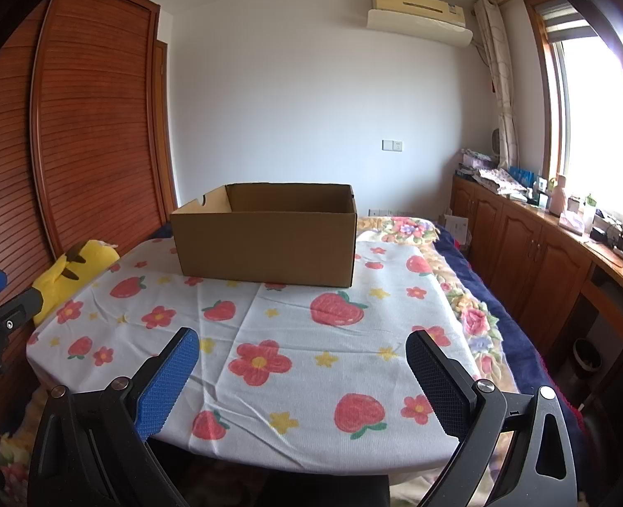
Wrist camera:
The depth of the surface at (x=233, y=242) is 0.38 metres.
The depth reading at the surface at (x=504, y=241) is 1.24 metres.
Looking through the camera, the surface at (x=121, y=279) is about 0.40 metres away.
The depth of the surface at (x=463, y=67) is 1.45 metres.
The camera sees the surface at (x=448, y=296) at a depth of 0.77 metres.
